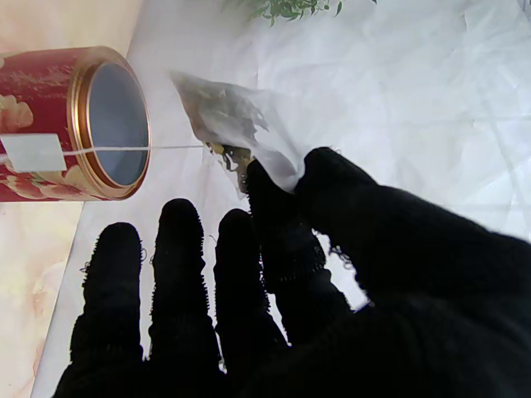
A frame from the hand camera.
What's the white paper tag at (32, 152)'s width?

Probably around 22 mm.

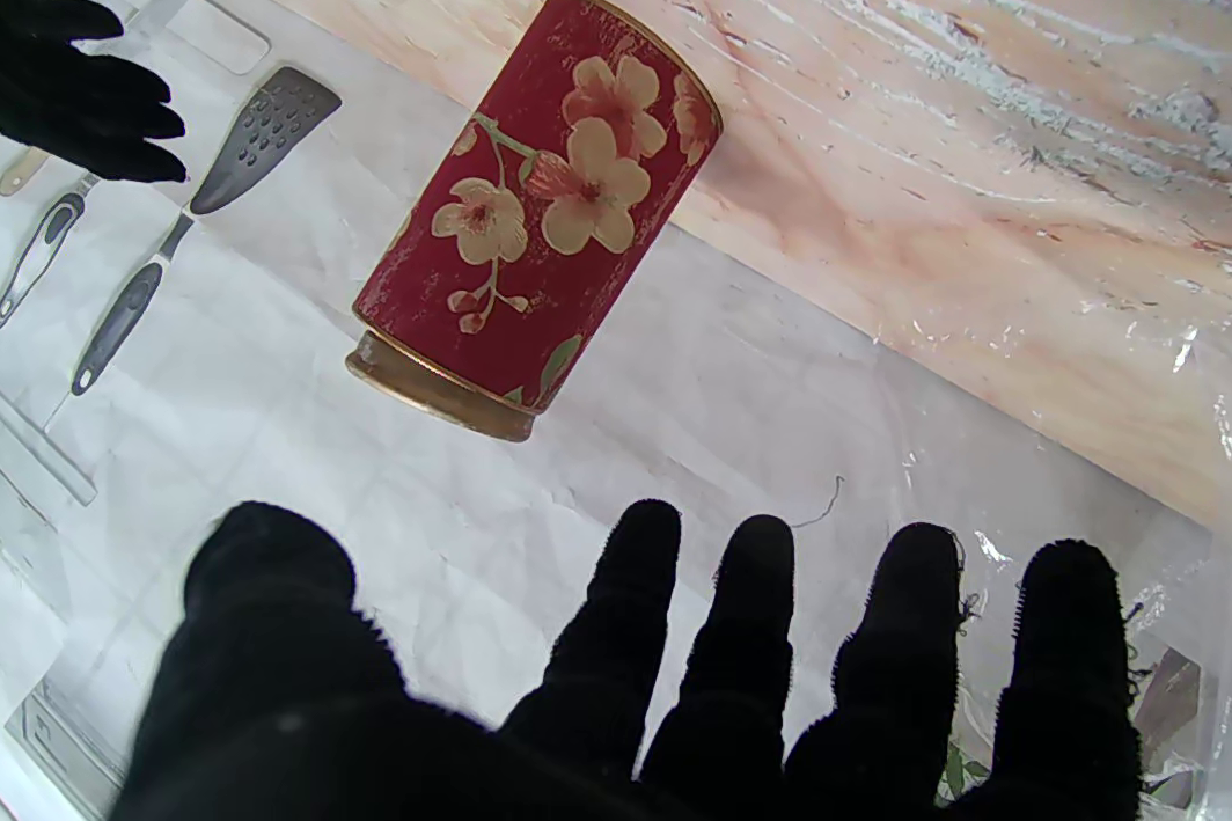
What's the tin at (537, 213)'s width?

Probably around 97 mm.

